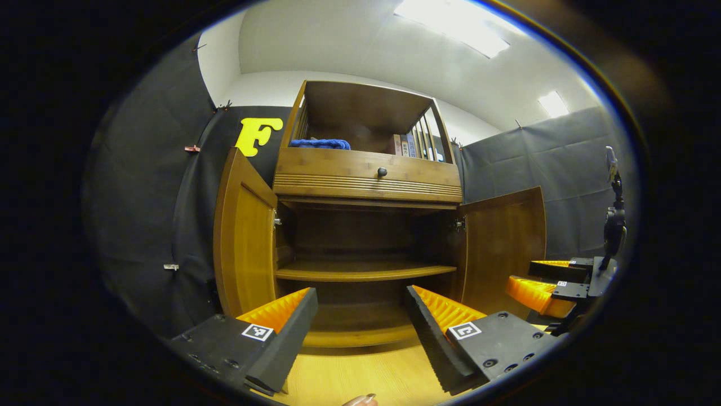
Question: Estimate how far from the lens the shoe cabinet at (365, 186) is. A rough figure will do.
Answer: About 48 centimeters from the camera.

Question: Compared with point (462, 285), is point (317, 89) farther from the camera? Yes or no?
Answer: yes

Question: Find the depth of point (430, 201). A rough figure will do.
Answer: Depth: 50 centimeters.

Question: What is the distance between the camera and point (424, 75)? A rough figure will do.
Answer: Maybe 161 centimeters.

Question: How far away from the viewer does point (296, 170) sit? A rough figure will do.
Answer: Roughly 45 centimeters from the viewpoint.

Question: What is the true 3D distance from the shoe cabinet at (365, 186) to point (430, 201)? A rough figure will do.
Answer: It comes to 20 centimeters.

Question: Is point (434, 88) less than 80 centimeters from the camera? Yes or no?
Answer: no

